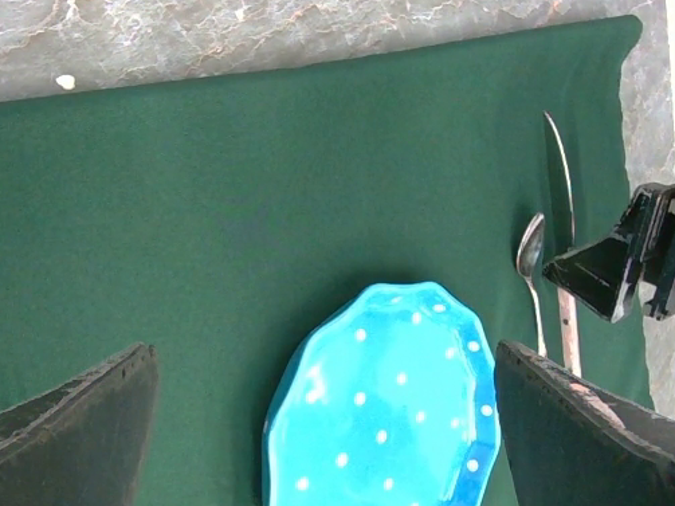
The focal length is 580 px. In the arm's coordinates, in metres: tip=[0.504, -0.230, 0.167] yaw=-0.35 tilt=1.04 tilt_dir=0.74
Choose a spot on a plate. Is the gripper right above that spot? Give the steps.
Plate: pixel (383, 427)
Where the gripper would land: (131, 321)
Error right in the picture ≈ 0.157 m
Error up in the picture ≈ -0.075 m
Picture right, in the arm's axes = (cos(yaw), sin(yaw)) = (cos(-0.35), sin(-0.35)) = (0.939, -0.343)
Picture up, in the arm's axes = (-sin(yaw), cos(yaw)) = (0.343, 0.939)
Move = error right · picture right + error up · picture up = 0.157 · (0.939, -0.343) + (-0.075) · (0.343, 0.939) = (0.122, -0.124) m
Target = tip + move = (0.504, -0.230) + (0.122, -0.124) = (0.626, -0.354) m
Distance to move = √(0.122² + (-0.124)²) = 0.174 m
Lined up (within 0.02 m)? 0.174 ≥ 0.02, so no
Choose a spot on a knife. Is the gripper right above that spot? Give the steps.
Knife: pixel (569, 337)
Where the gripper would land: (131, 321)
Error right in the picture ≈ 0.389 m
Error up in the picture ≈ -0.037 m
Picture right, in the arm's axes = (cos(yaw), sin(yaw)) = (cos(-0.35), sin(-0.35)) = (0.939, -0.343)
Picture up, in the arm's axes = (-sin(yaw), cos(yaw)) = (0.343, 0.939)
Move = error right · picture right + error up · picture up = 0.389 · (0.939, -0.343) + (-0.037) · (0.343, 0.939) = (0.353, -0.168) m
Target = tip + move = (0.504, -0.230) + (0.353, -0.168) = (0.857, -0.398) m
Distance to move = √(0.353² + (-0.168)²) = 0.391 m
Lined up (within 0.02 m)? 0.391 ≥ 0.02, so no
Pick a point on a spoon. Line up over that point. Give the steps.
Spoon: pixel (529, 250)
Where the gripper would land: (131, 321)
Error right in the picture ≈ 0.315 m
Error up in the picture ≈ 0.038 m
Picture right, in the arm's axes = (cos(yaw), sin(yaw)) = (cos(-0.35), sin(-0.35)) = (0.939, -0.343)
Picture up, in the arm's axes = (-sin(yaw), cos(yaw)) = (0.343, 0.939)
Move = error right · picture right + error up · picture up = 0.315 · (0.939, -0.343) + 0.038 · (0.343, 0.939) = (0.309, -0.072) m
Target = tip + move = (0.504, -0.230) + (0.309, -0.072) = (0.813, -0.302) m
Distance to move = √(0.309² + (-0.072)²) = 0.317 m
Lined up to begin with (within 0.02 m)? 0.317 ≥ 0.02, so no
